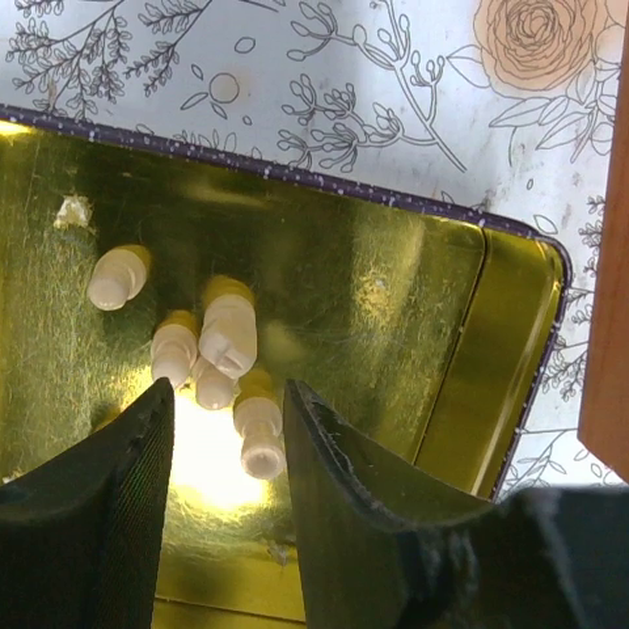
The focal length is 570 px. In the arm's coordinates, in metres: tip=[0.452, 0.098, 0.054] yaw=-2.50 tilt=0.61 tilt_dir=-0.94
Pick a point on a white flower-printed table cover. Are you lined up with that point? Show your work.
White flower-printed table cover: at (438, 98)
Going straight down, the gripper lands at: (230, 379)
Offset right in the picture: about 0.065 m
Offset up in the picture: about 0.077 m
Picture right, in the arm's axes = (cos(yaw), sin(yaw)) = (cos(-2.50), sin(-2.50)) = (-0.801, -0.598)
Picture up, in the arm's axes = (-sin(yaw), cos(yaw)) = (0.598, -0.801)
Move = offset right * picture right + offset up * picture up = 0.065 * (-0.801, -0.598) + 0.077 * (0.598, -0.801) = (-0.006, -0.101) m
Goal = tip + move = (0.452, 0.098) + (-0.006, -0.101) = (0.446, -0.003) m
Distance to move = sqrt((-0.006)^2 + (-0.101)^2) = 0.101 m
Lined up (within 0.02 m)? 0.101 >= 0.02, so no
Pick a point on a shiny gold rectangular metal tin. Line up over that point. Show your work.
Shiny gold rectangular metal tin: at (406, 298)
Going straight down, the gripper lands at: (230, 379)
Offset right in the picture: about 0.058 m
Offset up in the picture: about 0.014 m
Picture right, in the arm's axes = (cos(yaw), sin(yaw)) = (cos(-2.50), sin(-2.50)) = (-0.801, -0.598)
Picture up, in the arm's axes = (-sin(yaw), cos(yaw)) = (0.598, -0.801)
Move = offset right * picture right + offset up * picture up = 0.058 * (-0.801, -0.598) + 0.014 * (0.598, -0.801) = (-0.038, -0.046) m
Goal = tip + move = (0.452, 0.098) + (-0.038, -0.046) = (0.414, 0.052) m
Distance to move = sqrt((-0.038)^2 + (-0.046)^2) = 0.060 m
Lined up to begin with (within 0.02 m)? 0.060 >= 0.02, so no
